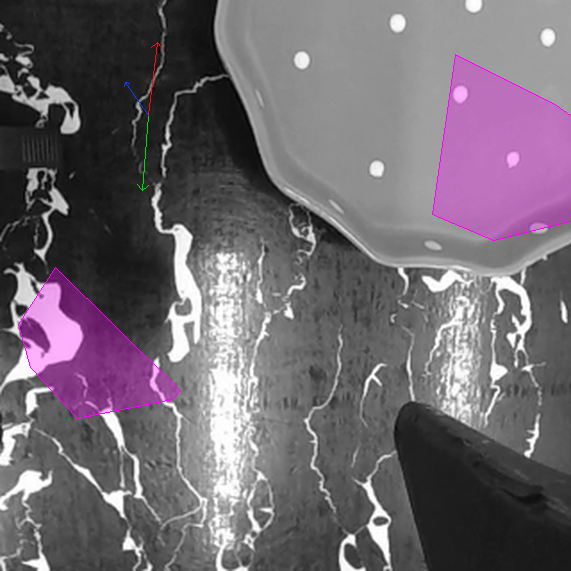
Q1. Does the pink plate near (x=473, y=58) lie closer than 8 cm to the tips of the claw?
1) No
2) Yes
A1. 1) No

